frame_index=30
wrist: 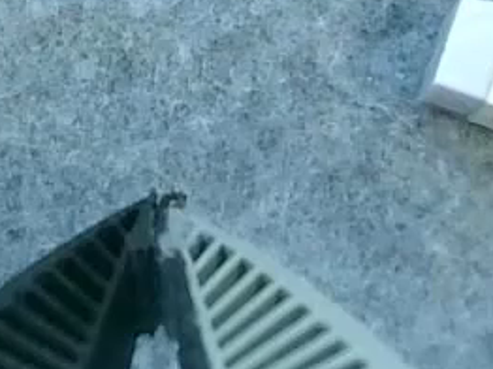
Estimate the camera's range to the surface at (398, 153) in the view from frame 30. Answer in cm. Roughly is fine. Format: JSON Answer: {"value_cm": 14}
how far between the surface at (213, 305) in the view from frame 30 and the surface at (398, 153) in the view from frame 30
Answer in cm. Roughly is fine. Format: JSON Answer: {"value_cm": 5}
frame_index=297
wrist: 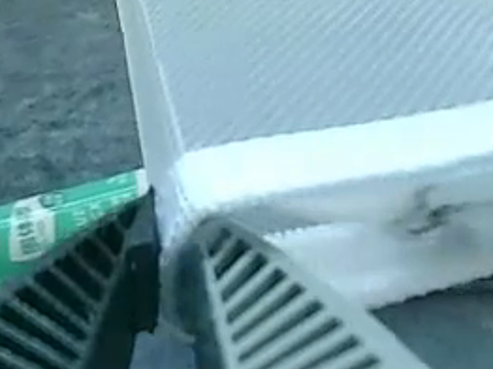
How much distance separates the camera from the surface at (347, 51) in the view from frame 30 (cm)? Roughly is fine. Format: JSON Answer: {"value_cm": 15}
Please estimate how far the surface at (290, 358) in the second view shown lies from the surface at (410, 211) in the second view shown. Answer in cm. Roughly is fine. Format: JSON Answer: {"value_cm": 4}
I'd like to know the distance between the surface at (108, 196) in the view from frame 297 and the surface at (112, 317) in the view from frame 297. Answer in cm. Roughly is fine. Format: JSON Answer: {"value_cm": 11}
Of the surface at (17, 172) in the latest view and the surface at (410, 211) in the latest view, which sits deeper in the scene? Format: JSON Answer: {"value": "surface at (17, 172) in the latest view"}
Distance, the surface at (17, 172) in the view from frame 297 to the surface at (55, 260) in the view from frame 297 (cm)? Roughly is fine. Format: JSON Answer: {"value_cm": 12}
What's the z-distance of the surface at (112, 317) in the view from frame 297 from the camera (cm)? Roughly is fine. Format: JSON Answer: {"value_cm": 11}
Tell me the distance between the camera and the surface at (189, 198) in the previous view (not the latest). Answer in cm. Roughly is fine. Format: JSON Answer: {"value_cm": 15}
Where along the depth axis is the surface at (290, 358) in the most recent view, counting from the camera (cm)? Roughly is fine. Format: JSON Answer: {"value_cm": 10}
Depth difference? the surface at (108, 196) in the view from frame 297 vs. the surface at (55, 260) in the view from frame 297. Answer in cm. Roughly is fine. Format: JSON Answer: {"value_cm": 10}
